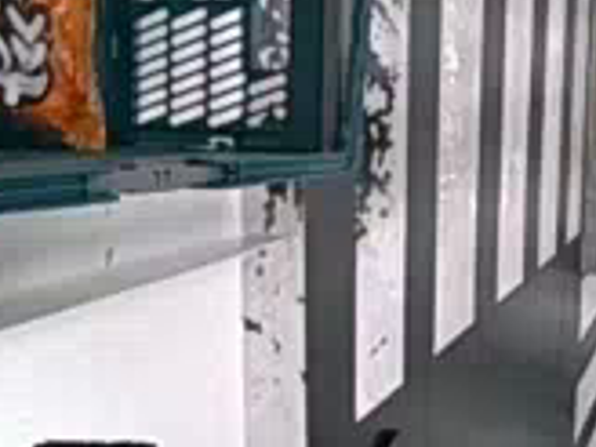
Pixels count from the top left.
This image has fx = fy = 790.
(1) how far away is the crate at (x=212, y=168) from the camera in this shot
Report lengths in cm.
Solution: The depth is 33.4 cm.
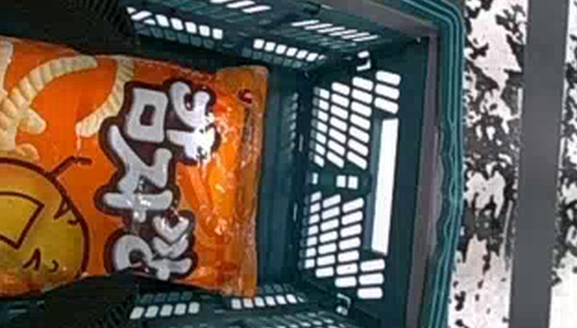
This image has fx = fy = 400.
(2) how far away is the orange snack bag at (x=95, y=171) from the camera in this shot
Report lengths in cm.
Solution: The depth is 22.4 cm.
